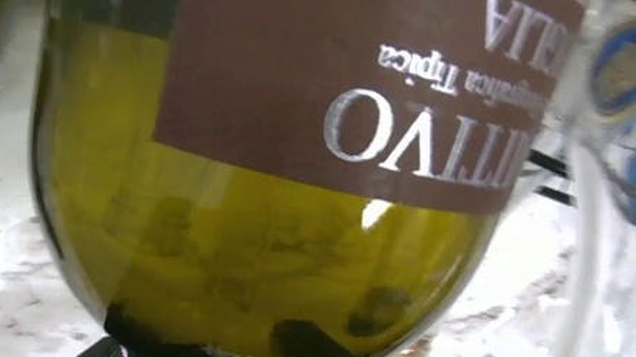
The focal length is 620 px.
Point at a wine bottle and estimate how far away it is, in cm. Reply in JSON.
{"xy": [305, 66], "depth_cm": 6.8}
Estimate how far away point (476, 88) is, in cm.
7.4
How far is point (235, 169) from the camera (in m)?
0.07
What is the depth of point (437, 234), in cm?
8.3
